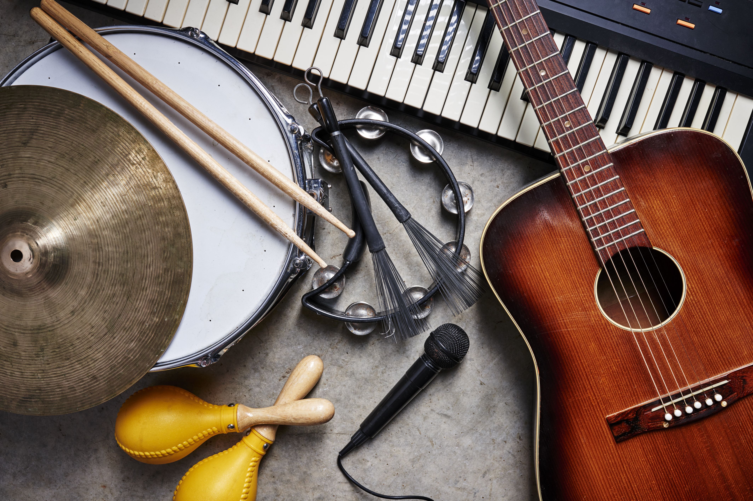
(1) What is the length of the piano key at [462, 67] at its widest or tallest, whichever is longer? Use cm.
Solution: 13.2 centimetres
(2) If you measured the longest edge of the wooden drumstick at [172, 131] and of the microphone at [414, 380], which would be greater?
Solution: the wooden drumstick
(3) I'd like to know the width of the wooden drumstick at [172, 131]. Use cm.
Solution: 1.2 centimetres
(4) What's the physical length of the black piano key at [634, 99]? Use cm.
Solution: 8.6 centimetres
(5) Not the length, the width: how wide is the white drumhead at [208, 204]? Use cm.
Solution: 31.7 centimetres
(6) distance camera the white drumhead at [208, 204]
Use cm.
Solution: 55.5 centimetres
